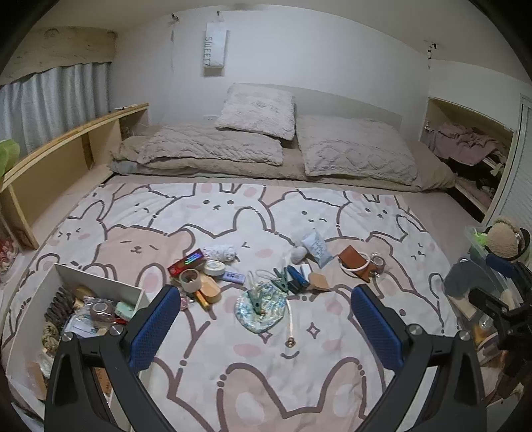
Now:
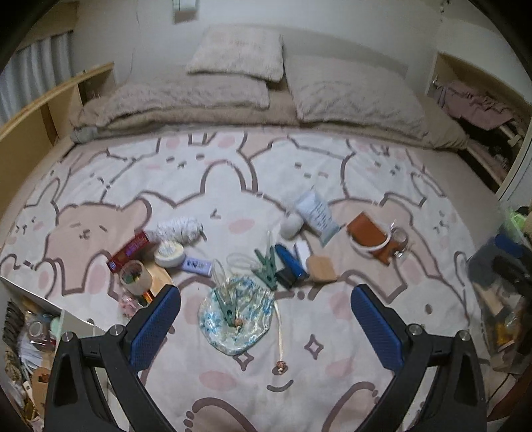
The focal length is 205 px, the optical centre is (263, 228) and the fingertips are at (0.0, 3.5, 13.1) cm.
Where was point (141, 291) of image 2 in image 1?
[194, 290]
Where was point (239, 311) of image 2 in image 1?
[263, 305]
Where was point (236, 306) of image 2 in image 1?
[261, 302]
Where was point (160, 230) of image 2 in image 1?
[206, 252]
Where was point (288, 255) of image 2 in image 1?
[296, 272]
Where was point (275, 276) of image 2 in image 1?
[287, 285]
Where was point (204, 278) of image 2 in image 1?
[238, 285]
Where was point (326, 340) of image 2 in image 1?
[322, 326]
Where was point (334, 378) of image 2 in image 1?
[328, 351]
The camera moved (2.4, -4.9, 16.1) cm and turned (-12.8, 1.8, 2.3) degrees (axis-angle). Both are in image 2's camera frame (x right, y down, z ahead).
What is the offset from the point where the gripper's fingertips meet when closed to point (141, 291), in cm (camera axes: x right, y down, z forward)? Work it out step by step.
Same point in image 1: (194, 290)
Lens distortion: too large to triangulate
Depth by eye ≈ 24.9 cm
Right of the camera ≈ -17.7 cm
Down from the camera ≈ 9.2 cm
From the fingertips = (right, down, depth) - fingertips = (-17.7, 9.2, 24.9) - (0.0, 3.5, 13.1) = (-17.7, 5.7, 11.8) cm
If I closed now, would that point be between the fingertips? no
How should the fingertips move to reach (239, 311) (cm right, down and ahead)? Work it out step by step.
Same point in image 1: (263, 305)
Lens distortion: small
Corrected for the turn = (263, 305) rotated by (12.8, -1.8, -2.3) degrees = (259, 256)
Parallax in y = 256 - 311 = -55 px
Pixels from centre = 256 - 228 = 28 px
Depth = (focal length * move down - pixels from centre * move ahead) / parallax = (205 * (-4.9) - 28 * 16.1) / (-55) = (-1004.5 - 450.8) / (-55) = -1455.3 / (-55) = 26.5 cm
Right of the camera ≈ -3.3 cm
Down from the camera ≈ 11.5 cm
From the fingertips = (right, down, depth) - fingertips = (-3.3, 11.5, 26.5) - (0.0, 3.5, 13.1) = (-3.3, 8.0, 13.4) cm
If I closed now, would that point be between the fingertips? no
